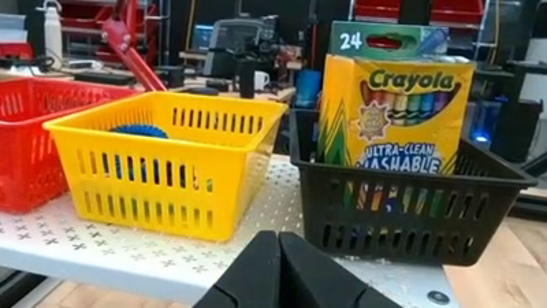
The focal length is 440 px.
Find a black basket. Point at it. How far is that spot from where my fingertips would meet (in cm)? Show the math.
Where the fingertips would meet: at (280, 255), depth ~ 11.0 cm
Black basket: at (391, 215), depth ~ 21.4 cm
Forward = object depth - fingertip depth = 21.4 - 11.0 = 10.4 cm
Right of the fingertips ~ 6.4 cm
Down from the fingertips ~ -0.1 cm
Total distance = sqrt(forward**2 + right**2 + down**2) = sqrt(10.4**2 + 6.4**2 + (-0.1)**2) = 12.2 cm
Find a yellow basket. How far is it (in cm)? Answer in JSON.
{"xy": [172, 185], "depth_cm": 22.7}
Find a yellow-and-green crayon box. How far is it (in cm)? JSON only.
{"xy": [394, 100], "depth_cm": 22.9}
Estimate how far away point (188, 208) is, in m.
0.233
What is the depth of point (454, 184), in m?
0.200
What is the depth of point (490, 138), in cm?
355.5
